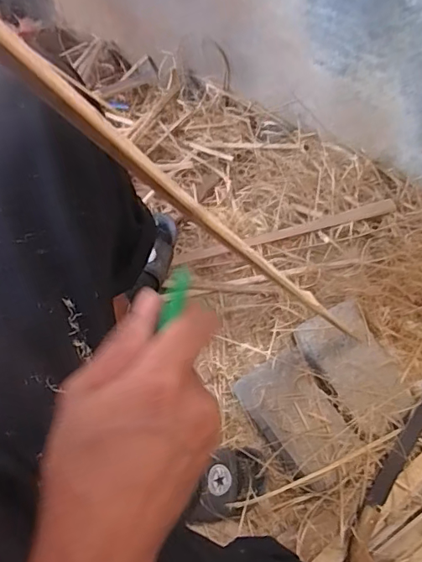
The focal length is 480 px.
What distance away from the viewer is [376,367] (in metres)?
0.769

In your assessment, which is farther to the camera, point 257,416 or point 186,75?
point 186,75

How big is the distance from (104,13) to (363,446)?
3.087ft

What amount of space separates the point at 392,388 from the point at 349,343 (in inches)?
3.87

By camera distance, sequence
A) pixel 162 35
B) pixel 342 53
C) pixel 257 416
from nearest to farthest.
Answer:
pixel 257 416, pixel 342 53, pixel 162 35

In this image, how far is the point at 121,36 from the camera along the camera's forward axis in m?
1.045

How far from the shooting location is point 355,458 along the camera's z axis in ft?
2.267

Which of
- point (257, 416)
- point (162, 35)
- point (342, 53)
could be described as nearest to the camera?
point (257, 416)

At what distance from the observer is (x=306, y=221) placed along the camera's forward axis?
92.2 centimetres

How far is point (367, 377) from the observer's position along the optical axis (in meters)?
0.759

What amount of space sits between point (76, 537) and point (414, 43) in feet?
2.625

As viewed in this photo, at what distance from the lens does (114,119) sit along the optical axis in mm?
1004

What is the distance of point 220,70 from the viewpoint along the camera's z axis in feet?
3.268

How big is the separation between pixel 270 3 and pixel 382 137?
0.955 ft

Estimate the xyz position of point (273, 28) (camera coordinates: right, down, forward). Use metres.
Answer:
(0.102, -0.400, 0.856)

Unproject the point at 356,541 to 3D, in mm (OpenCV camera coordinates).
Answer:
(204, 366, 627)

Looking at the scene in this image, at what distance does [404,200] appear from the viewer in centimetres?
93.0

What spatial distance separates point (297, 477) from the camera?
2.148 ft

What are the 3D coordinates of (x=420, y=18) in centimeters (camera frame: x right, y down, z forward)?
(28.7, -35.1, 72.7)

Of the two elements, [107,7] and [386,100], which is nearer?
[386,100]

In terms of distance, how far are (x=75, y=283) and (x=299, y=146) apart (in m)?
0.684

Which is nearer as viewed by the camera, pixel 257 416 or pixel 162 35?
pixel 257 416

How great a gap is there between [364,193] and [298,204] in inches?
4.97
